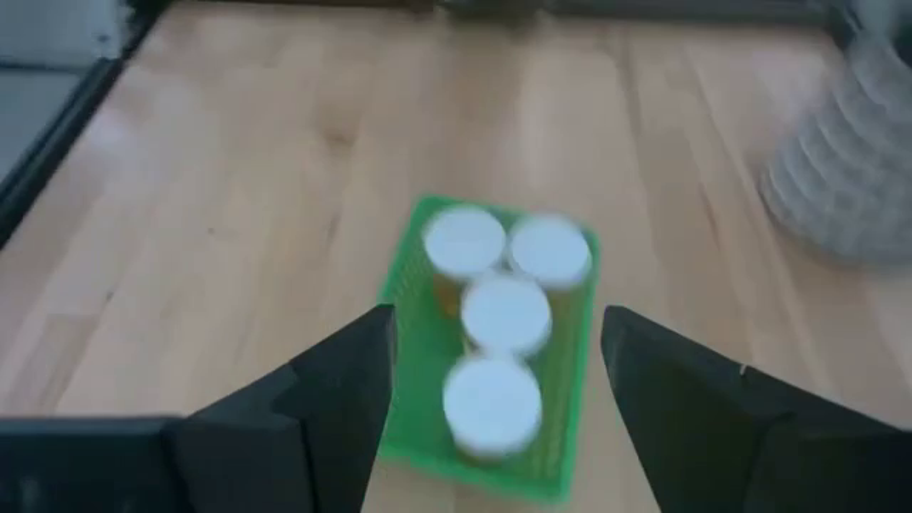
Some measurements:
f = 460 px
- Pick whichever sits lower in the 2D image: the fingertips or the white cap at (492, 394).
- the white cap at (492, 394)
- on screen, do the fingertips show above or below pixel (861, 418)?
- above
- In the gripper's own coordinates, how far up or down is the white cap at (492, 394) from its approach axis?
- down: 8.0 cm
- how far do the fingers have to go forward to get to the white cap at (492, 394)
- 8.3 cm
